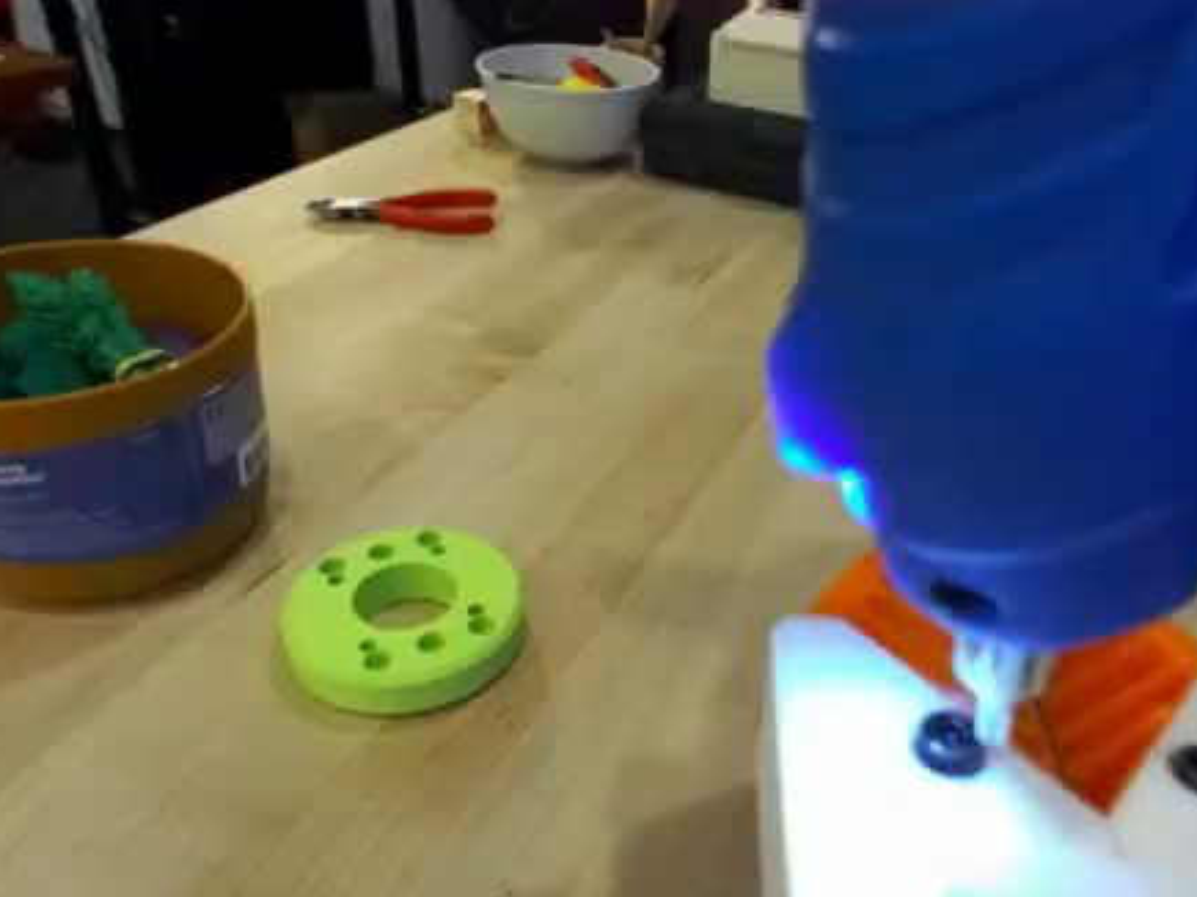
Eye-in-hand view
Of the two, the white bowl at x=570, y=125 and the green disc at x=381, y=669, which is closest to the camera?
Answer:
the green disc
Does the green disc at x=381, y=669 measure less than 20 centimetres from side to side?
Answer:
yes
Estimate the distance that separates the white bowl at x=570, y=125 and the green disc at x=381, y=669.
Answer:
574 millimetres
